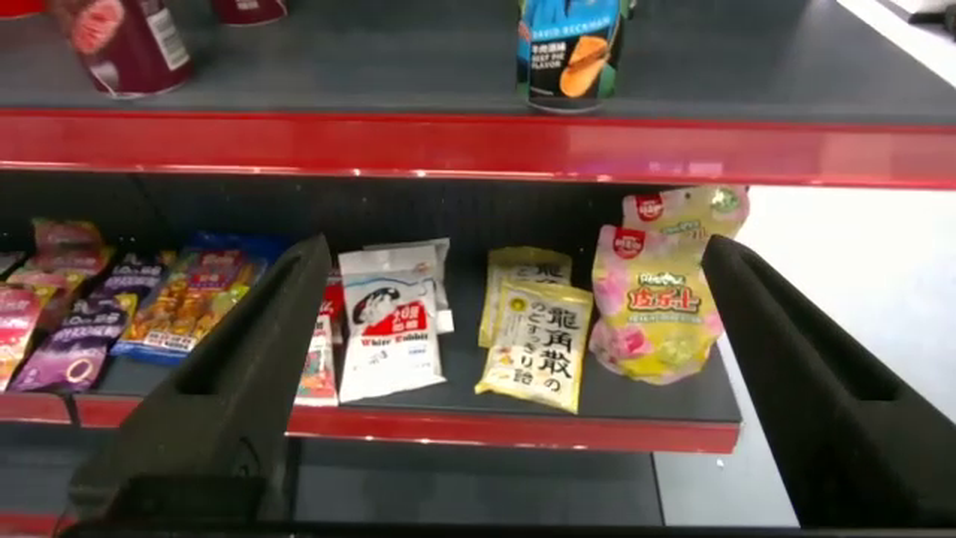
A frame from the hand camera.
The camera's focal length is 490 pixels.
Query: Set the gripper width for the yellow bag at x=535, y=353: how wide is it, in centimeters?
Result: Something like 12.0 centimeters.
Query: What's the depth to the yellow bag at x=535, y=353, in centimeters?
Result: Maybe 65.1 centimeters.
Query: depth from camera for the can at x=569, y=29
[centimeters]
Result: Approximately 28.2 centimeters.
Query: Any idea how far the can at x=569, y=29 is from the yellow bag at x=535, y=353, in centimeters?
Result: Estimated: 44.7 centimeters.
